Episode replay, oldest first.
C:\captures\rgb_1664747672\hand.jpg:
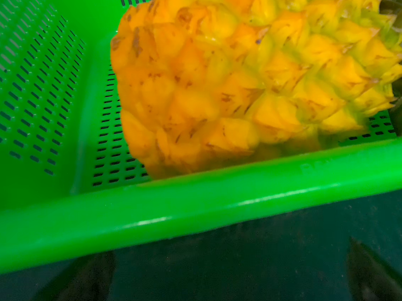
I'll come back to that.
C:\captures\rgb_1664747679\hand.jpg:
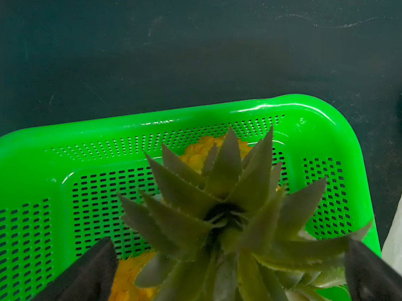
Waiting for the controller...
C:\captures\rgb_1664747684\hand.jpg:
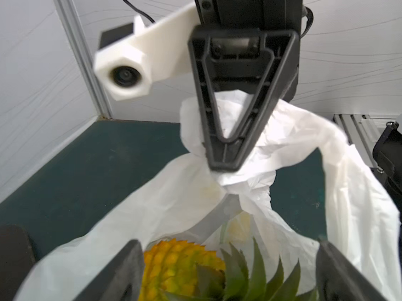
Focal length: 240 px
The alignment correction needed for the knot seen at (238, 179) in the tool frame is 0.5 centimeters right and 1.0 centimeters up.
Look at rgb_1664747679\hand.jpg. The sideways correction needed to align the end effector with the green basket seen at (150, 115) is 7.4 centimeters left.
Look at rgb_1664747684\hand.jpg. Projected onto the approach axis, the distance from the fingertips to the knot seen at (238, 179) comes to 3.1 centimeters.
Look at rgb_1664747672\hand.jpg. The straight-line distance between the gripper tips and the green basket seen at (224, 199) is 3.4 centimeters.
